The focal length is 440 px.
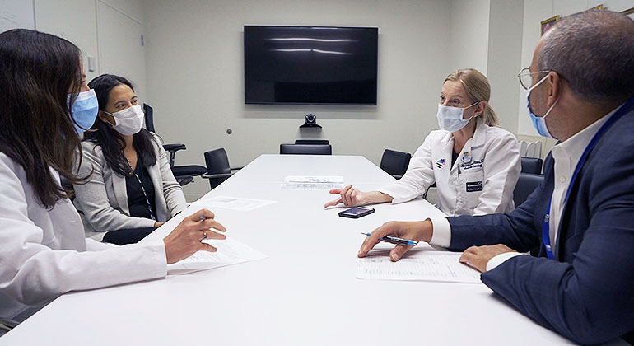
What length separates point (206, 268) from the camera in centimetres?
111

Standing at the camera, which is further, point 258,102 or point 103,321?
point 258,102

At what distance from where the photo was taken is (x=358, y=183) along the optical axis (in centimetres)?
254

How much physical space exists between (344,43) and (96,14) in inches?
110

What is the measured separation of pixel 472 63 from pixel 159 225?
13.2 feet

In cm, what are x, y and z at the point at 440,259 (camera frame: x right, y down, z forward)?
(33, 23, 119)

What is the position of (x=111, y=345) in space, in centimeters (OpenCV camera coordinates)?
(-34, 29, 74)

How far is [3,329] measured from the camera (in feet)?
3.10

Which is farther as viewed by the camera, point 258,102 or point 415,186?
point 258,102

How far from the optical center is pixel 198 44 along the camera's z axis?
555 centimetres

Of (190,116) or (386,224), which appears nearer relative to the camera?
(386,224)

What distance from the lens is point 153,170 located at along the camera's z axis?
2375 millimetres

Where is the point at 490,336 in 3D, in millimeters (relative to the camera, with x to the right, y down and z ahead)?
(303, 286, 771)

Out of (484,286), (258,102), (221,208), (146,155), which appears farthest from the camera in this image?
(258,102)

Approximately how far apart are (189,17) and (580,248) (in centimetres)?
557

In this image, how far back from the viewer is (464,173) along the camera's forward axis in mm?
2041

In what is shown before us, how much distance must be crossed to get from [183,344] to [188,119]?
521cm

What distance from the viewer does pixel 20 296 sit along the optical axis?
95cm

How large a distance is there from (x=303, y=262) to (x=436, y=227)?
0.41m

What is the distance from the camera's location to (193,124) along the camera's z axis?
5.67 m

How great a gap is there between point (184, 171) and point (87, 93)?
2.46 meters

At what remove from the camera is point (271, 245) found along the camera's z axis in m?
1.32

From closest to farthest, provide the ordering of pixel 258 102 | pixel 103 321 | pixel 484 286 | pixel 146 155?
pixel 103 321 < pixel 484 286 < pixel 146 155 < pixel 258 102
